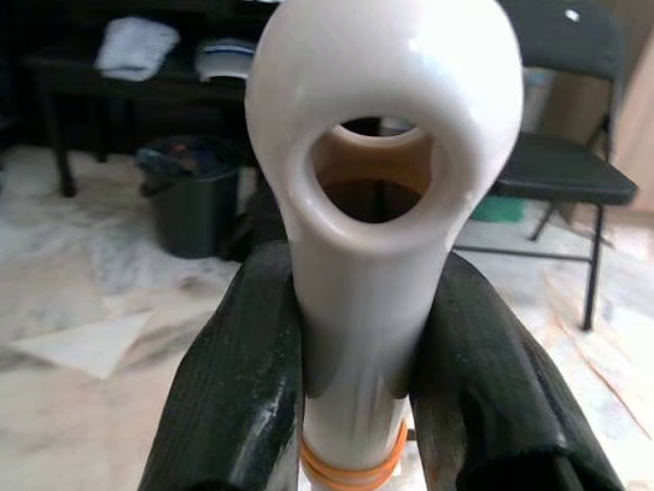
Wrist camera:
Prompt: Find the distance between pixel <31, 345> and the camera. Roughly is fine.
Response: 98 centimeters

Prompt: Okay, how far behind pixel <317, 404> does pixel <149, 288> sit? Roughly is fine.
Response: 106 centimeters

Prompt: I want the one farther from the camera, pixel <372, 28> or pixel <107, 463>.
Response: pixel <107, 463>

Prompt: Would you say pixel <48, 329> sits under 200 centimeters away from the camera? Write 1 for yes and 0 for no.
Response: 1

